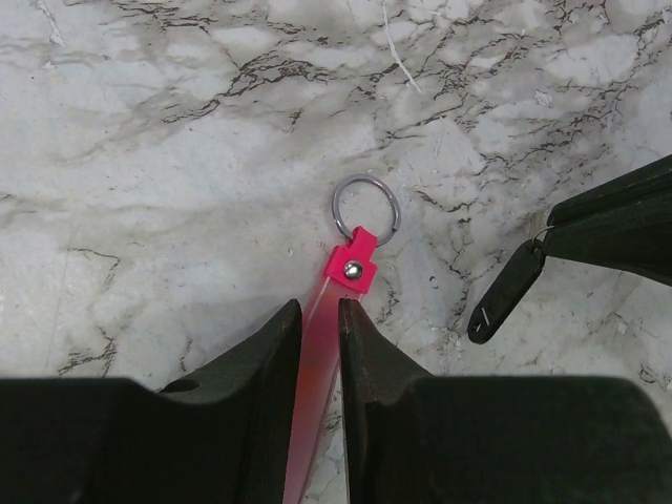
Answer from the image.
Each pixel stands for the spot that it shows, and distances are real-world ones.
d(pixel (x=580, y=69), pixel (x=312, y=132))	158 mm
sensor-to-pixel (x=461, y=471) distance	29 mm
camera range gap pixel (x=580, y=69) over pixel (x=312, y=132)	55 mm
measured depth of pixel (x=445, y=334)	173 mm
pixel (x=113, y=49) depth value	141 mm
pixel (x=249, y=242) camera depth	150 mm
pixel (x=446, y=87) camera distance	186 mm
